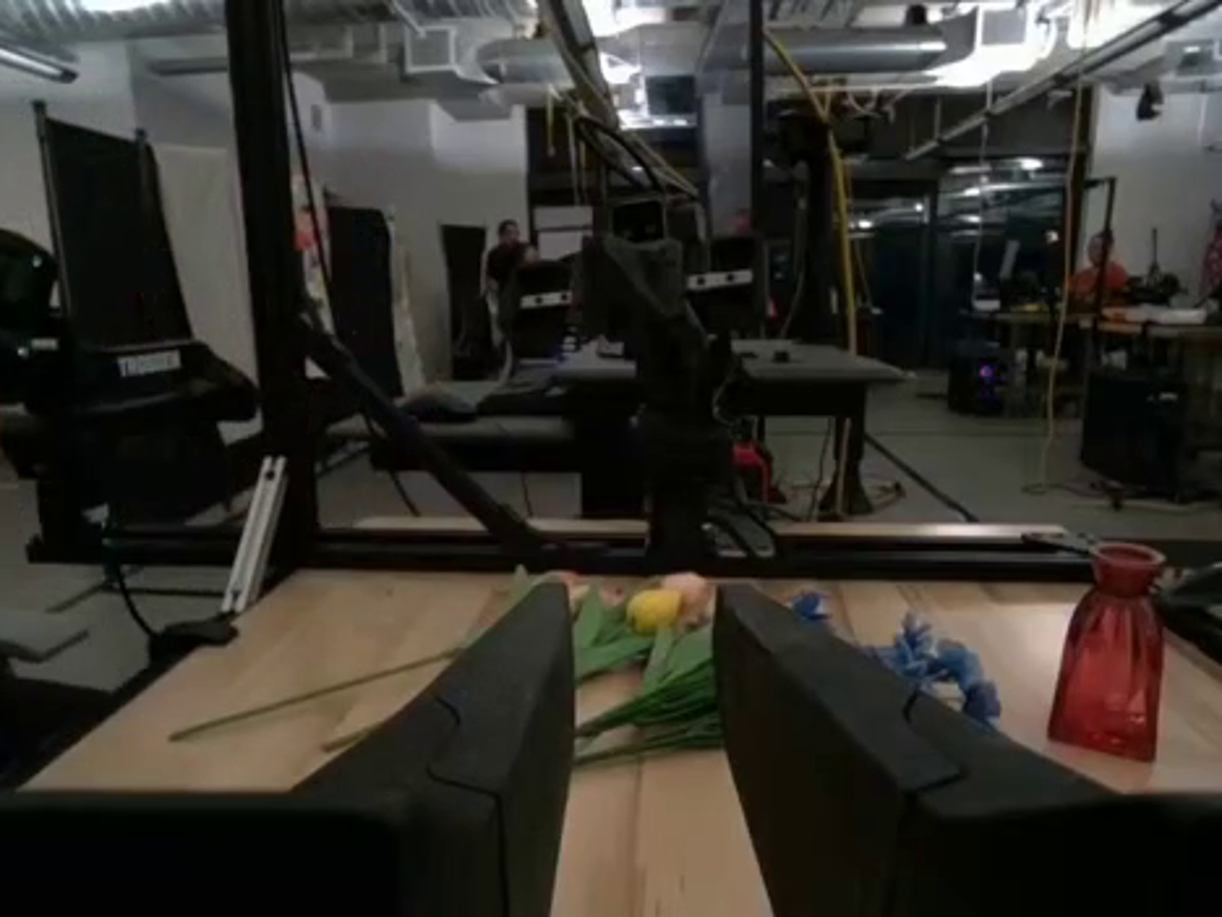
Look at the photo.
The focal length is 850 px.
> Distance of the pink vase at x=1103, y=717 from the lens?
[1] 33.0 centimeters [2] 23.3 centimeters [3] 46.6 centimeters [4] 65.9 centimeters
3
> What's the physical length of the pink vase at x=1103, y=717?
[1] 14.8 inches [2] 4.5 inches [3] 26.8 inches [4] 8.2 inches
2
